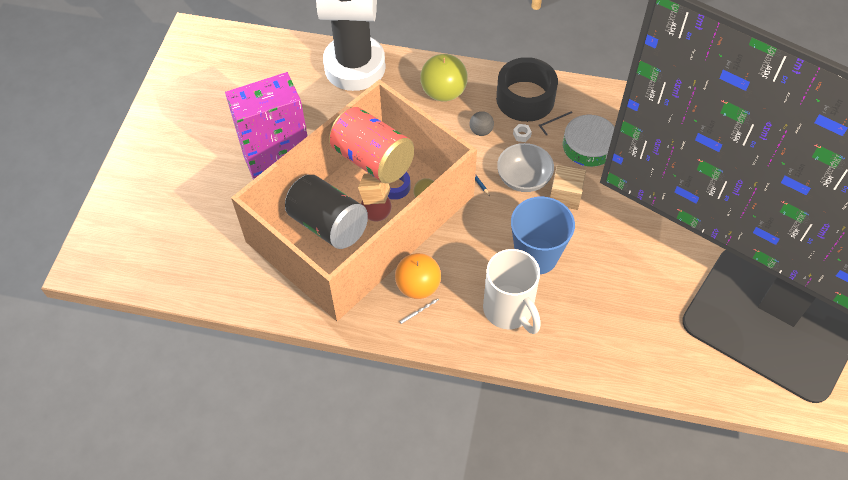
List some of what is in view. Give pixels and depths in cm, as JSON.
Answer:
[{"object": "cup", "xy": [542, 230], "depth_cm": 137.2}, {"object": "can", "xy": [588, 140], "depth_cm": 144.6}]

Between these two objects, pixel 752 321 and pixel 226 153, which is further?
pixel 226 153

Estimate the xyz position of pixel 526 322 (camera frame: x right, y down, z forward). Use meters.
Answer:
(0.144, 0.116, 1.286)

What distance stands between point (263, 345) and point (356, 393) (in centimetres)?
25.4

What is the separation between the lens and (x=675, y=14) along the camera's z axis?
1.002m

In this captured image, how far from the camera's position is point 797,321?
50.56 inches

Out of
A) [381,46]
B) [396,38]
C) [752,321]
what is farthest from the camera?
[396,38]

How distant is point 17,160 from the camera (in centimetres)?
244.0

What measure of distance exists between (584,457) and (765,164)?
107.7 cm

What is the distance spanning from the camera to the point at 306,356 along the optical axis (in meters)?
2.133

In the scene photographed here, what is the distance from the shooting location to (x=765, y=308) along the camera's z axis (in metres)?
1.306

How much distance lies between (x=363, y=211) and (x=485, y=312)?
0.758ft

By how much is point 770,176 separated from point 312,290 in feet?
2.067

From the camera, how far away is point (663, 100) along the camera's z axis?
1110mm

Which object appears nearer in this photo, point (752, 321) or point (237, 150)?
point (752, 321)

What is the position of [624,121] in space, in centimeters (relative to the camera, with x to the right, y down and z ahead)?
(25.9, -15.3, 118.0)

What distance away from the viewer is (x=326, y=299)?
1.284 m

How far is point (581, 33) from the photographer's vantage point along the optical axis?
266.6 centimetres
